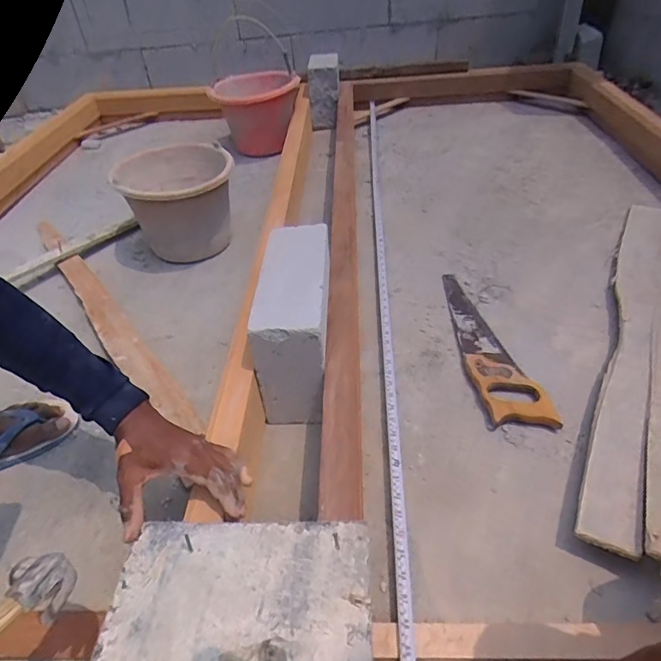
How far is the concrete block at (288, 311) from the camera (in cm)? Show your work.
Edges: (291, 226), (283, 424)
True size ≈ 32.5 cm
Apparent size = √((291 - 283)² + (424 - 226)²) = 198 px
Focal length ≈ 490 px
Depth = focal length · true size / apparent size = 490 · 32.5 / 198 = 80.4 cm
